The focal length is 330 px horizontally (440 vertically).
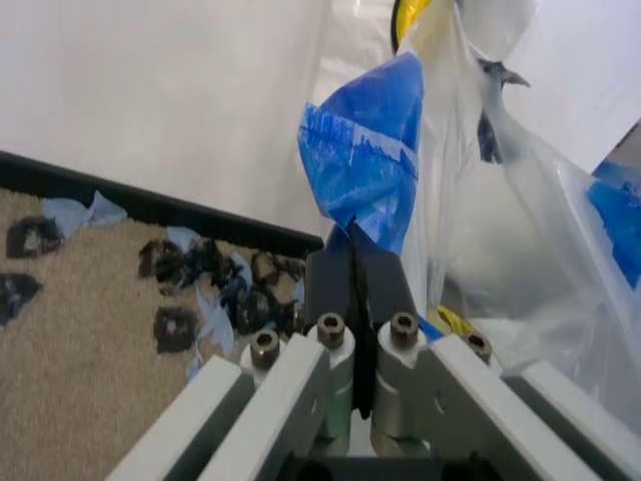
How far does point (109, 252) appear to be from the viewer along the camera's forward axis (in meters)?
0.463

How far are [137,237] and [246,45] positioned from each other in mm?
270

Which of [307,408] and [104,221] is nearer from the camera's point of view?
[307,408]

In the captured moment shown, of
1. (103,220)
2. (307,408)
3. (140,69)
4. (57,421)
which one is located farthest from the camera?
(103,220)

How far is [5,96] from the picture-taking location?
413mm

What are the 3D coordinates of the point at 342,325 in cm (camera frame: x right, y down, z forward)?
(0.6, 1.6, 8.6)

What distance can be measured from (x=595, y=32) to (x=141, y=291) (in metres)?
0.720

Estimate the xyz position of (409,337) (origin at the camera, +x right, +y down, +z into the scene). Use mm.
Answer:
(22, 18, 83)

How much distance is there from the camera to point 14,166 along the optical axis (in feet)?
1.407

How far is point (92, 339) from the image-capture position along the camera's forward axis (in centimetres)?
40.1

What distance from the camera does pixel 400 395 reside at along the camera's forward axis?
3.28 inches

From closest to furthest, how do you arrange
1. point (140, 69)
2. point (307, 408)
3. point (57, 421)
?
1. point (307, 408)
2. point (57, 421)
3. point (140, 69)

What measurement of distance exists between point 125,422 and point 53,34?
0.355m

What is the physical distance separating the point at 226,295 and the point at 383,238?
1.250 feet

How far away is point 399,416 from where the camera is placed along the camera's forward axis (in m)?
0.086

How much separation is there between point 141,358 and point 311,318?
399mm

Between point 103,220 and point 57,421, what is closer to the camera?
point 57,421

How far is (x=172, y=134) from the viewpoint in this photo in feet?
1.521

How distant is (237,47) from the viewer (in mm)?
416

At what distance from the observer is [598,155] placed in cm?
61.8

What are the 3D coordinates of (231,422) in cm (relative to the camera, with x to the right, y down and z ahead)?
(-1.9, 2.9, 7.1)

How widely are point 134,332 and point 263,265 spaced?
0.662 feet

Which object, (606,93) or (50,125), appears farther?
(606,93)
